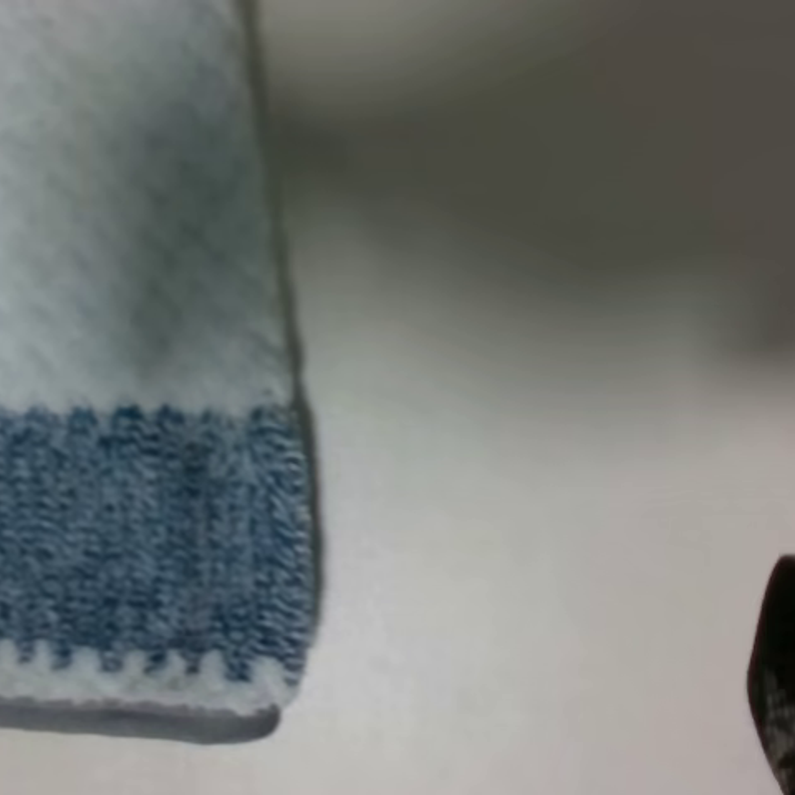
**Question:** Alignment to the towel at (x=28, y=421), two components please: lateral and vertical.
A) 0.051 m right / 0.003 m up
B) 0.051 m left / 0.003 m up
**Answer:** B)

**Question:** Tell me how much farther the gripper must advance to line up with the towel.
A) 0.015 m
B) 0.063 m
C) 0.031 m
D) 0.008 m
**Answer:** B)

